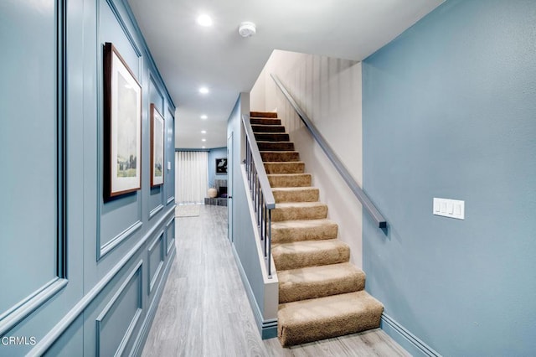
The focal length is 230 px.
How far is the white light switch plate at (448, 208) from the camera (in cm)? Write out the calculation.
Opposite edges: (432, 206), (464, 210)
Real size ~ 20.7 cm
Size in pixels = sqrt((464 - 432)**2 + (210 - 206)**2) = 32 px
Distance from the camera = focal length * real size / size in pixels = 230 * 20.7 / 32 = 148.8 cm
